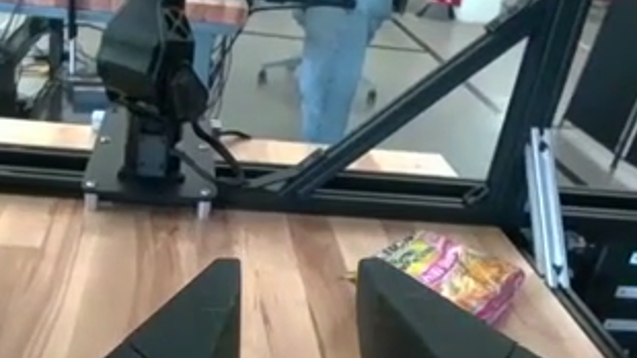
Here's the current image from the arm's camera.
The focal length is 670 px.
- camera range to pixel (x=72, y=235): 22 inches
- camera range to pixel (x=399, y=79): 164 inches
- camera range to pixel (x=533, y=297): 24 inches
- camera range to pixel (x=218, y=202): 26 inches
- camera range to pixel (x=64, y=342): 17 inches
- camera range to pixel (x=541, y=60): 25 inches
